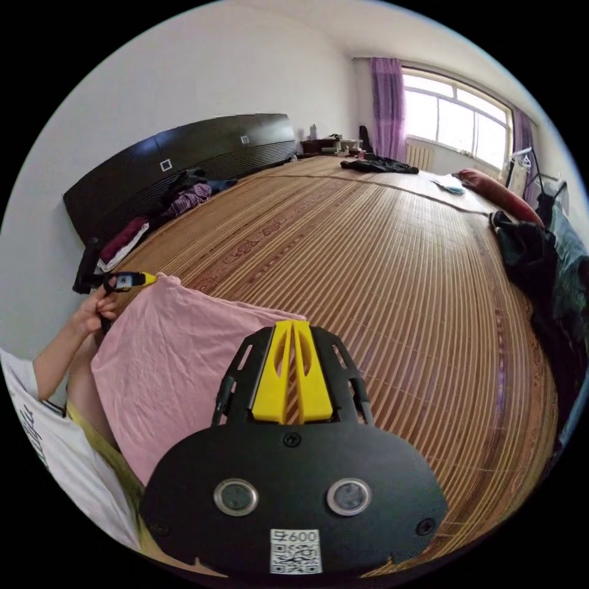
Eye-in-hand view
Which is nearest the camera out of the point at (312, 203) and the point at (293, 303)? That's the point at (293, 303).
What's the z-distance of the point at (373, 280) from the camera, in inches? 13.5 inches from the camera.
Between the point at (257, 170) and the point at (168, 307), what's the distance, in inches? Around 83.1 inches, point to point.
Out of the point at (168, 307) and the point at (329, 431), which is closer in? The point at (329, 431).
